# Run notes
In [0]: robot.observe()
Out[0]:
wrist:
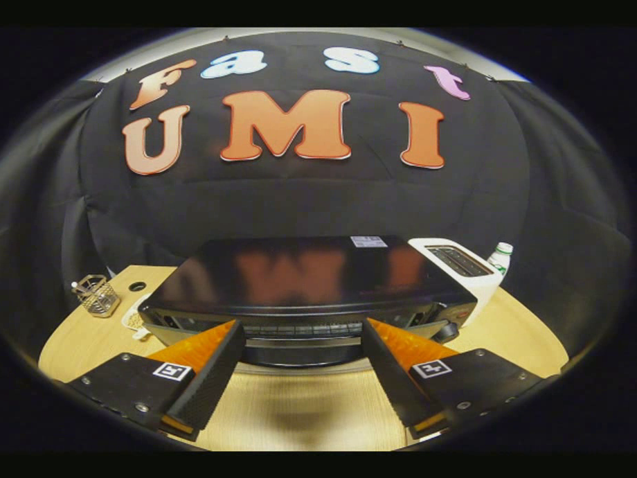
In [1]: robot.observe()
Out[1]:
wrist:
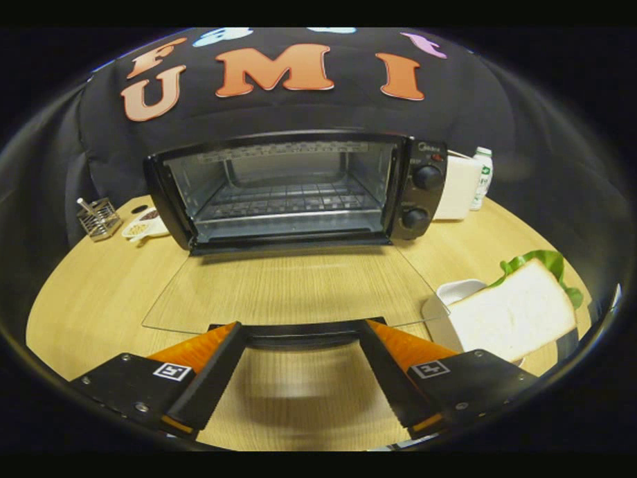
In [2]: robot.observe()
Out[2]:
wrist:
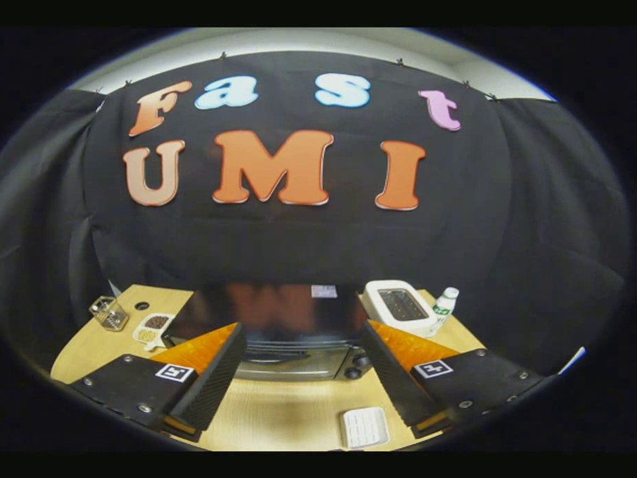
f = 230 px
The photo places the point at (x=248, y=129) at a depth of 62.9 cm.
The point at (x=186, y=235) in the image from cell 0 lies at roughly 68.5 cm from the camera.
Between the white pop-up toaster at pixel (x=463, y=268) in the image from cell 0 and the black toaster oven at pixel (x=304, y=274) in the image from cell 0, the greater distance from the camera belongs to the white pop-up toaster.
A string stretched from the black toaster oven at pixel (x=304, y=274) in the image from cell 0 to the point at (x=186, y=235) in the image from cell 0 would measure 61.5 cm.
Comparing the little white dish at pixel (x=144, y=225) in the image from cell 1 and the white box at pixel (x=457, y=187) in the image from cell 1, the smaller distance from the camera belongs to the white box.
